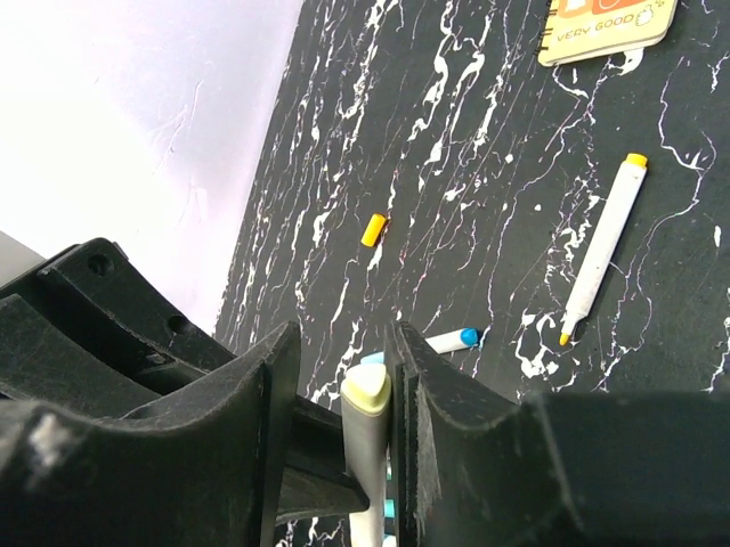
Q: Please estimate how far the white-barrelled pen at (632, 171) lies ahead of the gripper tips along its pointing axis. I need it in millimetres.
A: It's 113 mm.
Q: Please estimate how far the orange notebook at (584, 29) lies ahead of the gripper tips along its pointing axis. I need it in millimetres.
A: It's 213 mm.
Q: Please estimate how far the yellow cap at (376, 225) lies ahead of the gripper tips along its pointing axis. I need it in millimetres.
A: It's 224 mm.
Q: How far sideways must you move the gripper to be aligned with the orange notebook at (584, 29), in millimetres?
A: It's 149 mm right.
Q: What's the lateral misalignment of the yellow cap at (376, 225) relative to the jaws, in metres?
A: About 0.022 m right.
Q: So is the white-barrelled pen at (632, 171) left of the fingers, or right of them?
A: Should be right.
